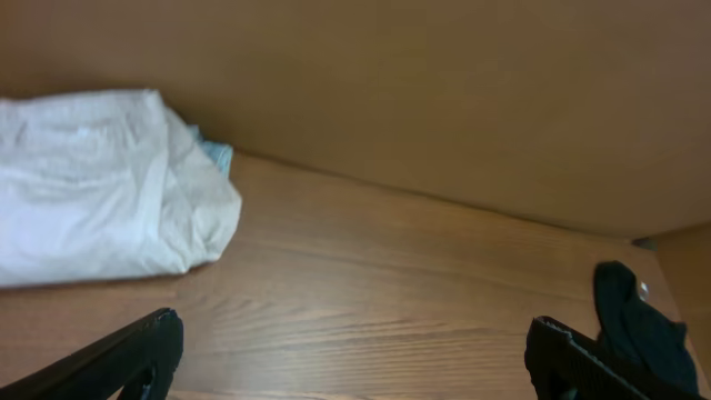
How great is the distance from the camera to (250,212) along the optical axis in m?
0.604

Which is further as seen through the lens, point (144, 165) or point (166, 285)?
point (166, 285)

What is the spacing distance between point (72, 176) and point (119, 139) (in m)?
0.075

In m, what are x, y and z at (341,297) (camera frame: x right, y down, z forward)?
(-0.027, 0.158, 0.597)

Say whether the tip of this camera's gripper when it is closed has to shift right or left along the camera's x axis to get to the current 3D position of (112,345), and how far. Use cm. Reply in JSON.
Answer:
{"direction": "left", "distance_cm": 4.7}

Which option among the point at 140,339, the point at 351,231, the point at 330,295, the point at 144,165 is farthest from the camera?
the point at 351,231

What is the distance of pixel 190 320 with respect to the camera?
0.498 m

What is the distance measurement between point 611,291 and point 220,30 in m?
0.944

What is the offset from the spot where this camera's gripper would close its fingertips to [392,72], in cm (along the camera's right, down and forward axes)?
(4.5, -19.6, 35.8)

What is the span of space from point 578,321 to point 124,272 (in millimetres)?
849

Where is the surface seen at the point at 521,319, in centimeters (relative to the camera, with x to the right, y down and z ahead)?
(32.8, 23.6, 71.8)

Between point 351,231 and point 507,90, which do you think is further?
point 351,231

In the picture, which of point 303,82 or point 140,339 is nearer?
point 140,339

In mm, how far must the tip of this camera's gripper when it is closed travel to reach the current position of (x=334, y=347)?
501

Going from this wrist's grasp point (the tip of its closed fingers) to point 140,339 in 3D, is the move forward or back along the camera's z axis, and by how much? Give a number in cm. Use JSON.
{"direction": "back", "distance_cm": 1.8}

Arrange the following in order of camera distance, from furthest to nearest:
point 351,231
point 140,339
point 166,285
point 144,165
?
point 351,231
point 166,285
point 144,165
point 140,339

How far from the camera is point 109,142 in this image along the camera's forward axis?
473 mm

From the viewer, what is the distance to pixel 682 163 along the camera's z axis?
23.94 inches

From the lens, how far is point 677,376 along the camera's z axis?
0.763m

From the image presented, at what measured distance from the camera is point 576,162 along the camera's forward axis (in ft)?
2.033

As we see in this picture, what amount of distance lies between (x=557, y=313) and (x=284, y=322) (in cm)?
58.0

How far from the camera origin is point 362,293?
2.014ft

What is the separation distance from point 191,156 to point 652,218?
3.211 ft

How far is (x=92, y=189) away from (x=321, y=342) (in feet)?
1.214

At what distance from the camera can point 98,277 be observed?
1.395 ft

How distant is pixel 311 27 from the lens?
39.8 cm

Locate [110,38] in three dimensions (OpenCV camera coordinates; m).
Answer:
(-0.297, -0.196, 0.429)
